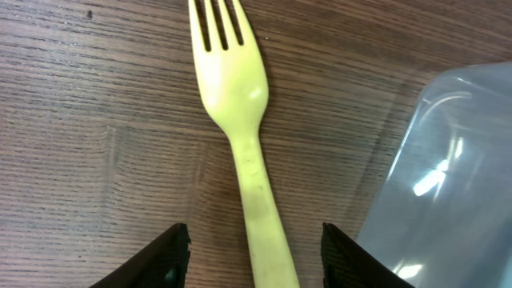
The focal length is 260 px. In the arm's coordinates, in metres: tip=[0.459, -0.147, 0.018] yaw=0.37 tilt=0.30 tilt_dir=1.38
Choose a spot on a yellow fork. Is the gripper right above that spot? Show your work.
Yellow fork: at (230, 69)
Going straight down, the gripper lands at: (247, 213)
Gap right in the picture ~ -0.007 m
Gap up in the picture ~ 0.060 m
Picture right, in the arm's axes = (cos(yaw), sin(yaw)) = (cos(0.37), sin(0.37)) = (0.932, 0.362)
Picture up, in the arm's axes = (-sin(yaw), cos(yaw)) = (-0.362, 0.932)
Move = gap right * picture right + gap up * picture up = -0.007 * (0.932, 0.362) + 0.060 * (-0.362, 0.932) = (-0.028, 0.053) m
New position = tip + move = (0.459, -0.147) + (-0.028, 0.053) = (0.431, -0.094) m
Distance to move = sqrt((-0.028)**2 + 0.053**2) = 0.060 m
Lined up (within 0.02 m)? 0.060 >= 0.02, so no
